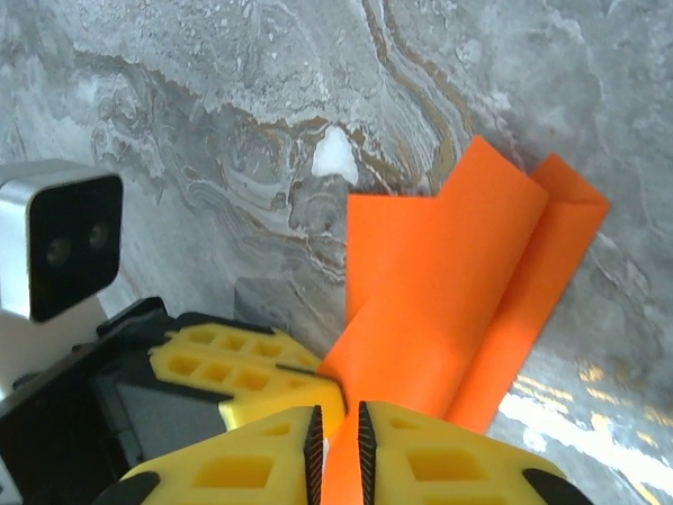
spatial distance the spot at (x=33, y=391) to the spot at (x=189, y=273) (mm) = 109
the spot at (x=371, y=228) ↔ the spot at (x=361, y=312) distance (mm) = 26
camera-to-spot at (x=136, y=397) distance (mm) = 130
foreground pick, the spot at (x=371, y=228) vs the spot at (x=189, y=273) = spot at (x=371, y=228)
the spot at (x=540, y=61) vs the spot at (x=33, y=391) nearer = spot at (x=540, y=61)
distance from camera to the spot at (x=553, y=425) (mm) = 110
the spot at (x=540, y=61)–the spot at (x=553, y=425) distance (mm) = 89
